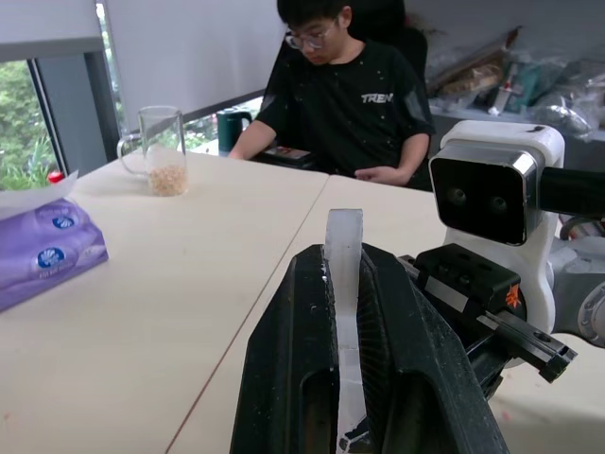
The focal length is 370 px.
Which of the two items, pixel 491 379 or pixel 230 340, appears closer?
pixel 491 379

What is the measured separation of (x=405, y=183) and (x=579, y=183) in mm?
920

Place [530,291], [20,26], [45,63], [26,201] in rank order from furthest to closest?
[45,63] > [20,26] > [26,201] > [530,291]

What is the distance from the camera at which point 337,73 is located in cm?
105.5

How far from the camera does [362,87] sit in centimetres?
105.3

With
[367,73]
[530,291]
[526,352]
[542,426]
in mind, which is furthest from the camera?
[367,73]

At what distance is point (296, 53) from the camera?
1.105m

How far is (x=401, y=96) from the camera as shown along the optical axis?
1.073 meters

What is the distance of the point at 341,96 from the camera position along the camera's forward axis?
1.055m

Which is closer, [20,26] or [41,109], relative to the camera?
[20,26]

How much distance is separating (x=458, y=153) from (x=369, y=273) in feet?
0.327

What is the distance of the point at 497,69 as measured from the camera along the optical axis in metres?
1.372

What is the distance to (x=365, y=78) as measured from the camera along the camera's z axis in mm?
1054

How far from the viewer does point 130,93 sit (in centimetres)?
91.7

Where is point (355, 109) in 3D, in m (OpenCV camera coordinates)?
(0.151, -0.340, 1.053)

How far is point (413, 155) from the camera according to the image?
1.060 meters

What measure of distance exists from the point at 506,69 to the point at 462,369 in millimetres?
1617

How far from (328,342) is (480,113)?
1.569 m

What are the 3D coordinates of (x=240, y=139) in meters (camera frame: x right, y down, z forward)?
(-0.167, -0.242, 1.006)

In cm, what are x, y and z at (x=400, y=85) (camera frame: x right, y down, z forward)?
(28.2, -41.5, 107.0)

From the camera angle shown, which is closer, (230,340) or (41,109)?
(230,340)

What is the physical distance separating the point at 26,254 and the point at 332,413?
0.392 meters

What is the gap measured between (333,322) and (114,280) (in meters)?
0.393
